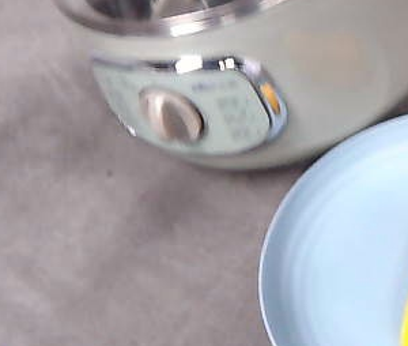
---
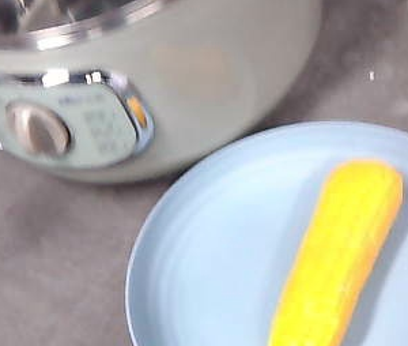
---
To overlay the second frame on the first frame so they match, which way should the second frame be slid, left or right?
right
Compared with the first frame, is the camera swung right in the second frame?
yes
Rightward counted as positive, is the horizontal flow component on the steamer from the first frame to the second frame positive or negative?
negative
